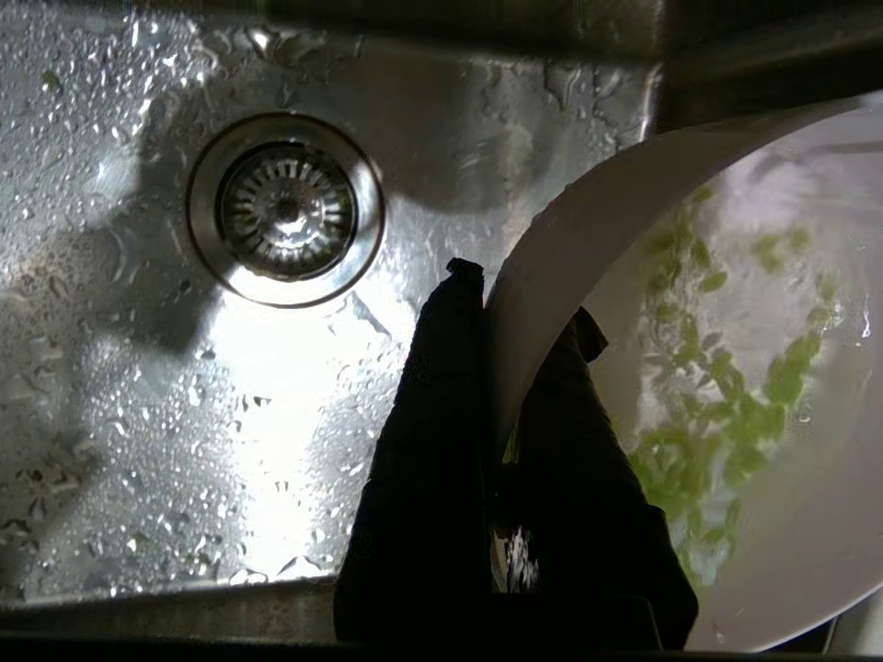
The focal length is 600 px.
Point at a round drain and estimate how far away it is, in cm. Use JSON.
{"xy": [285, 191], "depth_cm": 38.0}
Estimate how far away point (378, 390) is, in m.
0.43
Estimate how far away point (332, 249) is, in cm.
39.6
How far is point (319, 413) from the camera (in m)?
0.43
